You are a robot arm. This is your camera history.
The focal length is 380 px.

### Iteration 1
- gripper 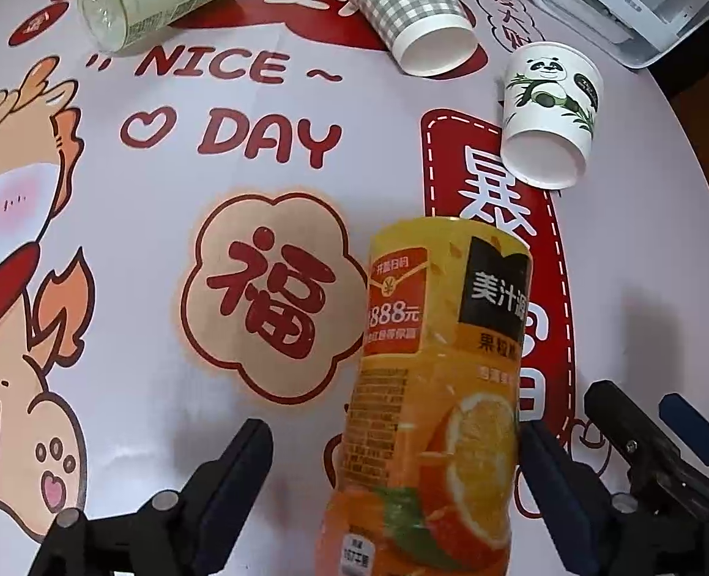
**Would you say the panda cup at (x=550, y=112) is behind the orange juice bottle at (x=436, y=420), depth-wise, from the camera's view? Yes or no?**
yes

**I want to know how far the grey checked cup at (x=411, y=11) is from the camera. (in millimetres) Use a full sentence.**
Judging by eye, the grey checked cup at (x=411, y=11) is 178 mm from the camera.


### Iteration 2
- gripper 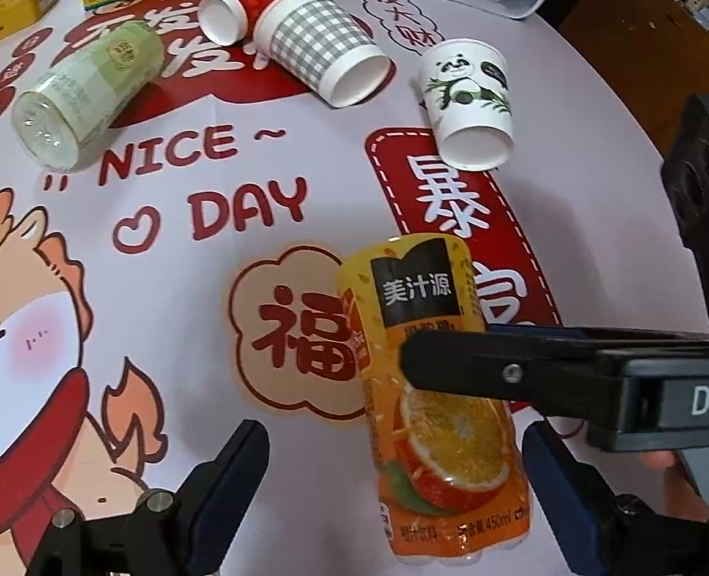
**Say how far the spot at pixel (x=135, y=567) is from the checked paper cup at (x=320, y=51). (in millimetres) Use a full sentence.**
The checked paper cup at (x=320, y=51) lies at a distance from the spot at pixel (x=135, y=567) of about 267 mm.

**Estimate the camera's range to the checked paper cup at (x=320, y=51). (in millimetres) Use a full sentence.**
Judging by eye, the checked paper cup at (x=320, y=51) is 214 mm from the camera.

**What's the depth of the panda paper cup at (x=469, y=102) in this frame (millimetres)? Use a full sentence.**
The z-distance from the camera to the panda paper cup at (x=469, y=102) is 217 mm.

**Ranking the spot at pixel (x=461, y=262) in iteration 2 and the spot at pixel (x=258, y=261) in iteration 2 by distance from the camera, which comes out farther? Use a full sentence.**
When the spot at pixel (x=461, y=262) in iteration 2 and the spot at pixel (x=258, y=261) in iteration 2 are compared by camera distance, the farther is the spot at pixel (x=258, y=261) in iteration 2.

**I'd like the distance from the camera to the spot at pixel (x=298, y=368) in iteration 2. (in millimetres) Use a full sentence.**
The depth of the spot at pixel (x=298, y=368) in iteration 2 is 174 mm.

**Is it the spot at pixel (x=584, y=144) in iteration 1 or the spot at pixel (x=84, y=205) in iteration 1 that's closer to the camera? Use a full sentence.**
Between the spot at pixel (x=584, y=144) in iteration 1 and the spot at pixel (x=84, y=205) in iteration 1, the one more in the foreground is the spot at pixel (x=84, y=205) in iteration 1.

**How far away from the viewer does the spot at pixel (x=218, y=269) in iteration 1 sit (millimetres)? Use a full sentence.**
The camera is separated from the spot at pixel (x=218, y=269) in iteration 1 by 149 mm.

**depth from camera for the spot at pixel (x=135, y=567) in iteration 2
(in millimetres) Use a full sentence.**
From where the picture was taken, the spot at pixel (x=135, y=567) in iteration 2 is about 49 mm away.

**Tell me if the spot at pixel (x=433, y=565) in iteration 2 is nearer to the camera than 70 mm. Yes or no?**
no

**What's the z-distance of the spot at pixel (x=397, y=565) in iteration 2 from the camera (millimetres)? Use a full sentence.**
The spot at pixel (x=397, y=565) in iteration 2 has a depth from the camera of 143 mm.

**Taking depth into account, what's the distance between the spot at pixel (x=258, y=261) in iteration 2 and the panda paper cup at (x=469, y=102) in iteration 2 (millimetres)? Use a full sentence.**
The spot at pixel (x=258, y=261) in iteration 2 and the panda paper cup at (x=469, y=102) in iteration 2 sit about 165 mm from each other.

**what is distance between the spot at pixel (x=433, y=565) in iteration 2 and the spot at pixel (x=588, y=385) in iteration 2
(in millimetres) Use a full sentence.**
The spot at pixel (x=433, y=565) in iteration 2 and the spot at pixel (x=588, y=385) in iteration 2 sit about 143 mm from each other.

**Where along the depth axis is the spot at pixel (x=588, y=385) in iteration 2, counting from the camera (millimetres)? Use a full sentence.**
The camera is separated from the spot at pixel (x=588, y=385) in iteration 2 by 65 mm.

